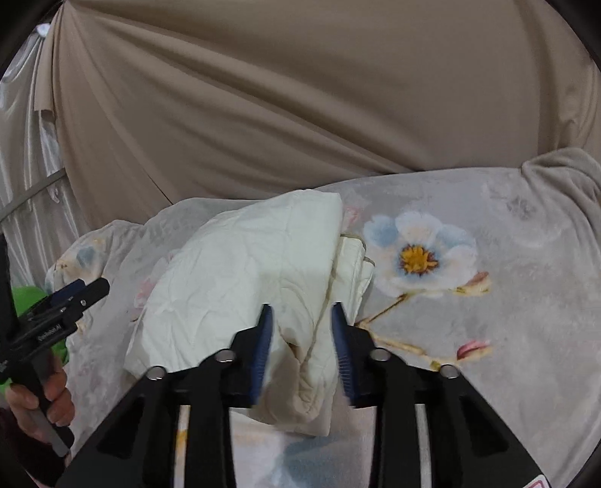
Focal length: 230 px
- What's the range from the camera to point (317, 214)? Reply in plain English.
- The z-distance from the camera to point (317, 214) is 24.4 cm.
- What's the range from the camera to point (345, 113)? Reply in plain English.
- The z-distance from the camera to point (345, 113) is 36.7 cm.
- What's the range from the camera to point (305, 253)? Reply in plain English.
- The z-distance from the camera to point (305, 253) is 20.8 cm.
- What's the range from the camera to point (461, 321)? Reply in plain English.
- The z-distance from the camera to point (461, 321) is 19.7 cm.
- What's the range from the camera to point (240, 358)? Reply in plain English.
- The z-distance from the camera to point (240, 358) is 7.7 cm.
- What's the range from the camera to point (149, 261)? Reply in plain English.
- The z-distance from the camera to point (149, 261) is 49.2 cm.
- how far away is point (369, 181) from the camera in this shot
Reply in plain English.
- Along the camera's viewing axis, point (369, 181) is 43.5 cm out.
- How far are point (345, 113) and point (149, 261) from each other? Reply in plain English.
- In the real scene, point (345, 113) and point (149, 261) are separated by 54.5 cm, point to point.
